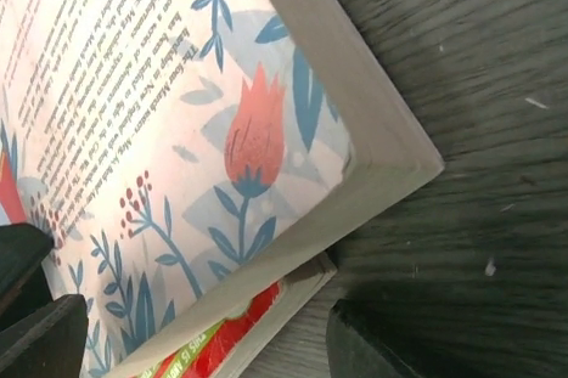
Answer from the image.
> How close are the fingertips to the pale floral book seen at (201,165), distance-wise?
4.8 centimetres.
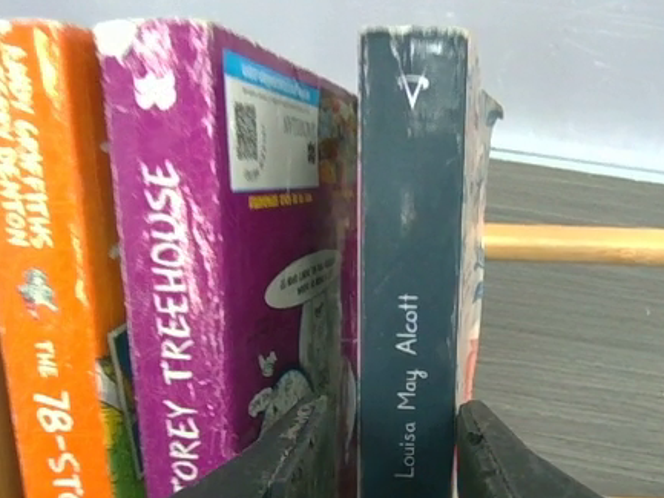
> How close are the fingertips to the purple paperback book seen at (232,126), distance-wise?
7.1 centimetres.
